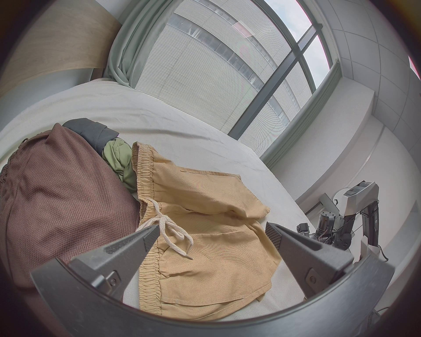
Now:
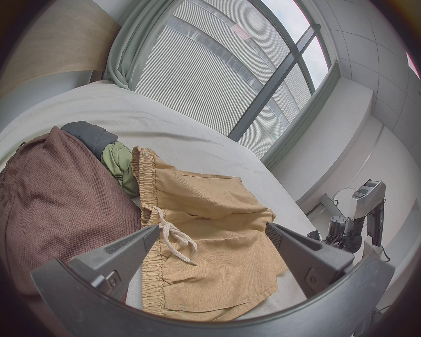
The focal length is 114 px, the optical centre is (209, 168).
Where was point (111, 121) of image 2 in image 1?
[111, 118]
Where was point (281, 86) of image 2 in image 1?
[282, 84]
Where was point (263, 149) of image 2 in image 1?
[263, 147]
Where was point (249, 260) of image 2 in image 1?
[246, 256]
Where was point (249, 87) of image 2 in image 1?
[249, 85]
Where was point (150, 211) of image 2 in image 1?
[146, 204]
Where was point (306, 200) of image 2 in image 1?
[306, 199]
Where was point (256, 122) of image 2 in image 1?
[256, 121]
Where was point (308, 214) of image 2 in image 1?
[307, 213]
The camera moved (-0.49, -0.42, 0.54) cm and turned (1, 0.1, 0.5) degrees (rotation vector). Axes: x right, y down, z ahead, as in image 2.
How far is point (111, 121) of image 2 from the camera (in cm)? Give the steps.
Same point in image 1: (111, 118)
Lens distortion: too large to triangulate
Depth by eye ≈ 30.3 cm
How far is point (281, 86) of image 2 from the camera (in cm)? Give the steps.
Same point in image 1: (282, 84)
Lens distortion: too large to triangulate
Depth by eye ≈ 115.0 cm
